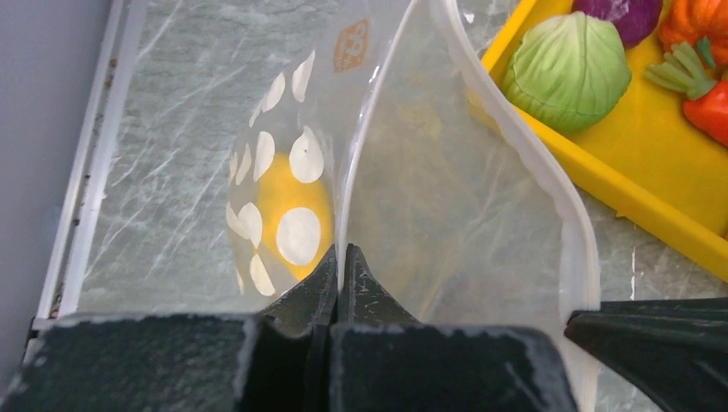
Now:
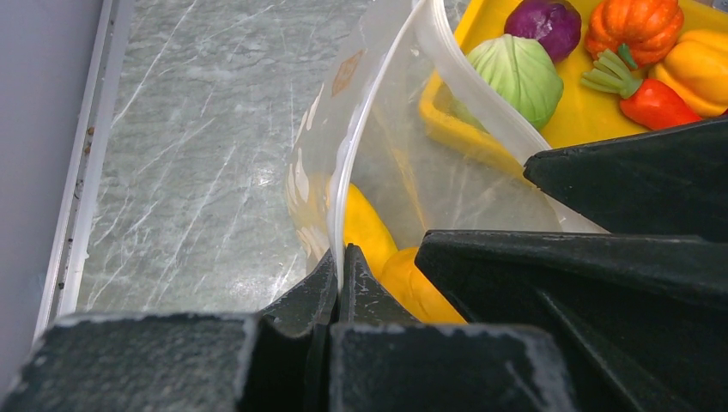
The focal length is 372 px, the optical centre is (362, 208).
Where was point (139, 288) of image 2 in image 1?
[155, 236]
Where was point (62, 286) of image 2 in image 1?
[77, 222]
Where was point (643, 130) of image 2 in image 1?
[702, 137]
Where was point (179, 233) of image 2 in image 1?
[200, 185]
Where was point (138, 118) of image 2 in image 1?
[165, 55]
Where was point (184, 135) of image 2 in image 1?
[212, 80]
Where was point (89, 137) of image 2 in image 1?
[112, 70]
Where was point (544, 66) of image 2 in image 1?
[615, 54]
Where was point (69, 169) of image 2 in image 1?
[89, 102]
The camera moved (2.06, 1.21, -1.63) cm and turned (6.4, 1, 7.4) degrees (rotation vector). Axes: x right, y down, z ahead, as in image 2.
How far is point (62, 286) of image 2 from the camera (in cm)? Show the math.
In image 1: (77, 222)
Lens distortion: small
Without the rotation = (77, 222) rotated by (-6.4, -1, -7.4) degrees = (69, 303)
Parallax in y = 303 - 286 = 17 px
Pixels from centre = 303 - 208 = 95 px
Depth = (focal length · move down - pixels from centre · move ahead) / parallax = (372 · 1.21 - 95 · (-1.63)) / 17 = (450.12 - (-154.85)) / 17 = 604.97 / 17 = 35.6 cm
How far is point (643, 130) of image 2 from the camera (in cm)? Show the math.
In image 1: (702, 137)
Lens distortion: small
Without the rotation = (702, 137) rotated by (-6.4, -1, -7.4) degrees = (675, 139)
Parallax in x = 675 - 643 = 32 px
Pixels from centre = 675 - 362 = 313 px
Depth = (focal length · move right - pixels from centre · move ahead) / parallax = (372 · 2.06 - 313 · (-1.63)) / 32 = (766.32 - (-510.19)) / 32 = 1276.51 / 32 = 39.9 cm
